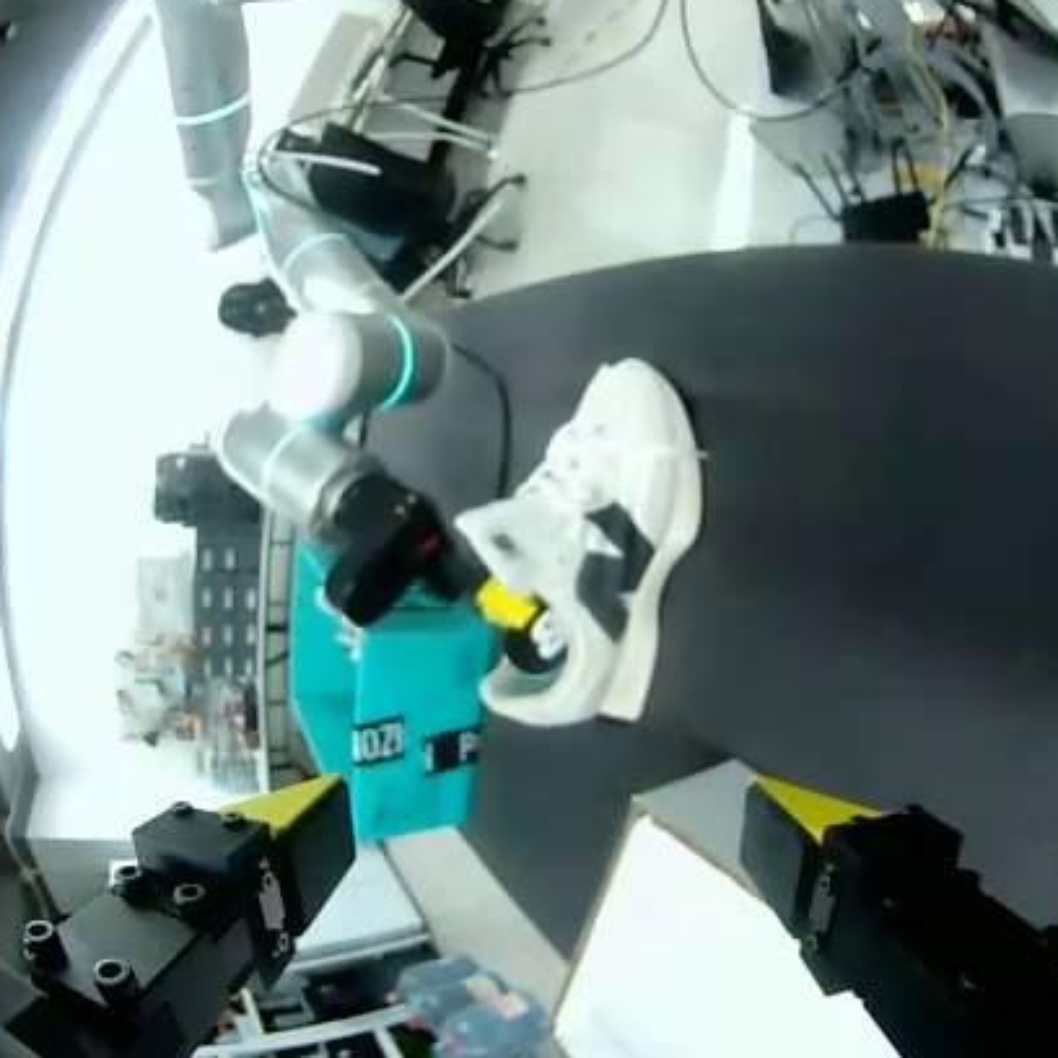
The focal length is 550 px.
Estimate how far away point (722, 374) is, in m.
0.371
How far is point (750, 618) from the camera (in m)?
0.353
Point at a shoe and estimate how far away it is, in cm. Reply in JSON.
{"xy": [592, 538], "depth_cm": 38.4}
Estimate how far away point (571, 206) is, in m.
1.697
